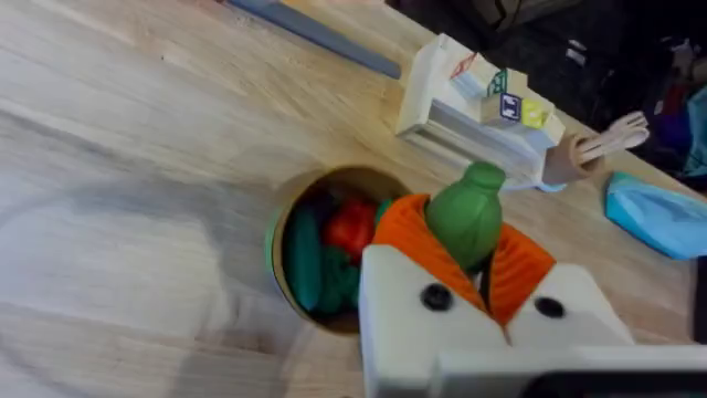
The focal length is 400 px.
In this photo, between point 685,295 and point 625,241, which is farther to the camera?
point 685,295

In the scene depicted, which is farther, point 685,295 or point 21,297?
point 685,295

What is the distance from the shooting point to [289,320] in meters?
0.392

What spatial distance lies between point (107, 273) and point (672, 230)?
0.730 metres

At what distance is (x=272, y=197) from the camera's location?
0.397m

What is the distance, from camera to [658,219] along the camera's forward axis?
58.9 centimetres

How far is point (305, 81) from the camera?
425 millimetres

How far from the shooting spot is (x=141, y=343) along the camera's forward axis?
338mm

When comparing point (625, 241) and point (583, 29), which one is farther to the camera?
point (583, 29)

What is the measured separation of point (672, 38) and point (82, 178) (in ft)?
7.969

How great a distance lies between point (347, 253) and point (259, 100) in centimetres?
17.7

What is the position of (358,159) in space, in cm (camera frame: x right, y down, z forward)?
(0.9, -4.7, 44.2)

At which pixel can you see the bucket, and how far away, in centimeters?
[280, 239], 29.6 centimeters

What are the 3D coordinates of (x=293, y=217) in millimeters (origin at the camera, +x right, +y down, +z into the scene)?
(-47, 12, 328)

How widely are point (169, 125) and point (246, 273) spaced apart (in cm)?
15.2

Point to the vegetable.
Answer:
[467, 216]

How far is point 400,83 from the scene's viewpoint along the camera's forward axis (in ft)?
1.562

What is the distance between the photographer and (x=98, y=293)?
0.328 m

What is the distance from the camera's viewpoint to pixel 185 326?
1.156 feet
